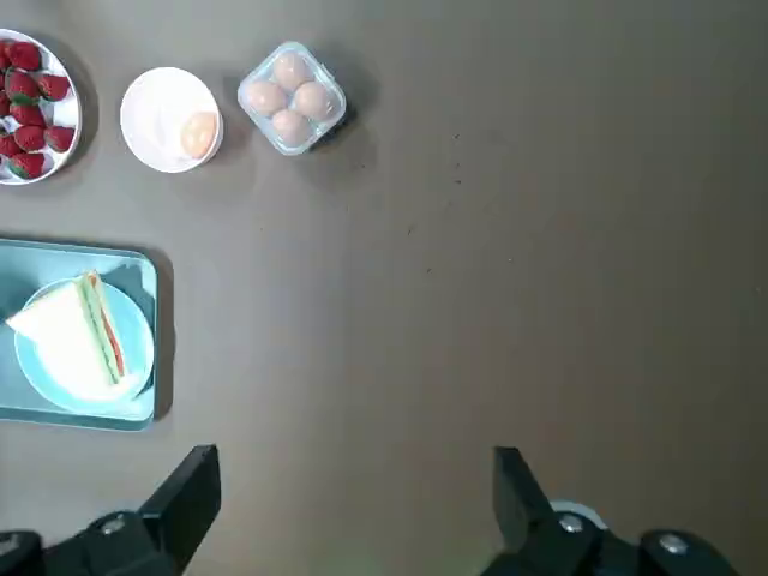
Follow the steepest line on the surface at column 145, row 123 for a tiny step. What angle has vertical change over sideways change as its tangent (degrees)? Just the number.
33
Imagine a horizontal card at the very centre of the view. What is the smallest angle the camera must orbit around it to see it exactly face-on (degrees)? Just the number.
9
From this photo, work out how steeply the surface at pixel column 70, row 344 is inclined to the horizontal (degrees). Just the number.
41
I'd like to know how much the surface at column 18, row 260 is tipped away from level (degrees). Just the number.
2
